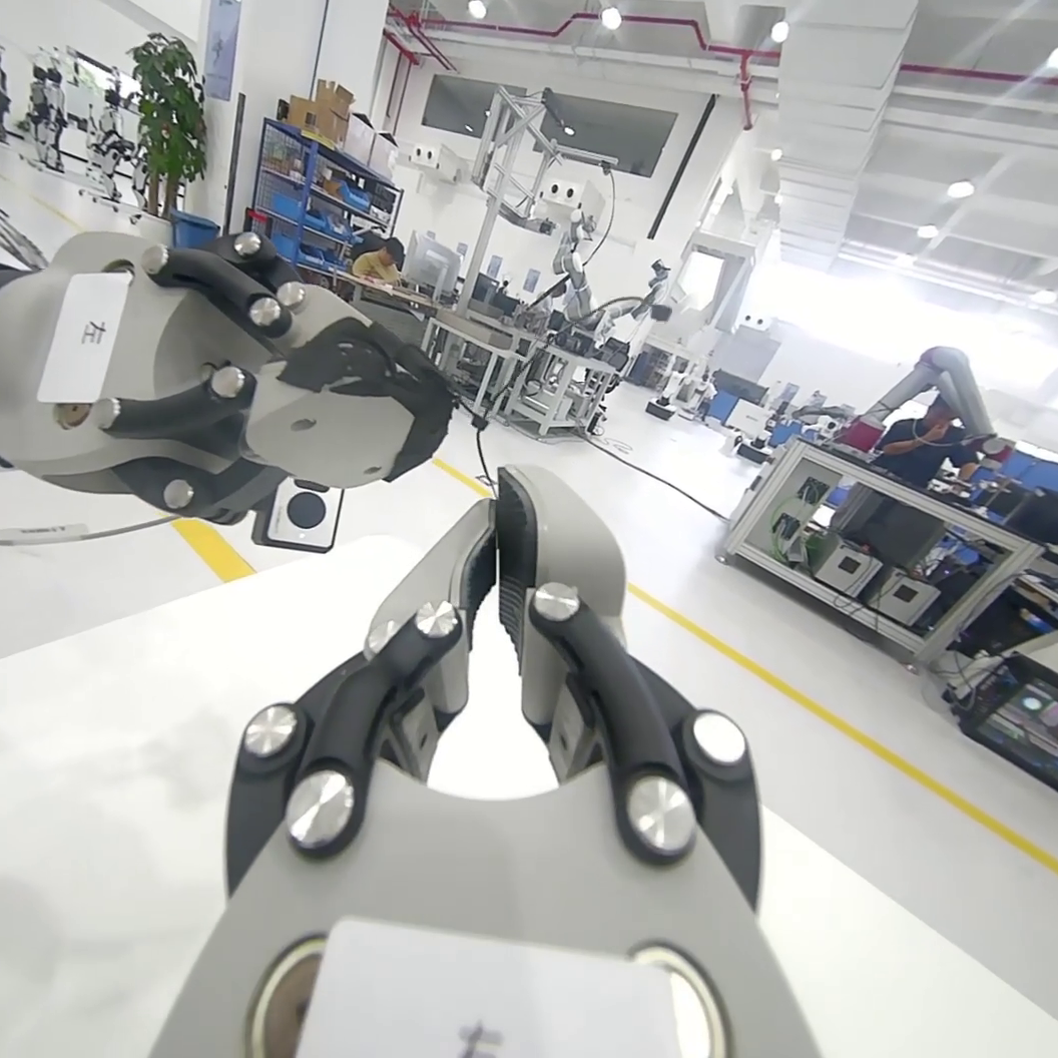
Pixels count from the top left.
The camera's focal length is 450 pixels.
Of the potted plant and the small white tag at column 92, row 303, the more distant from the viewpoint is the potted plant.
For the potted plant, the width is 0.55 m.
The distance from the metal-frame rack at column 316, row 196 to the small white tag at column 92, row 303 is 5.53 m.
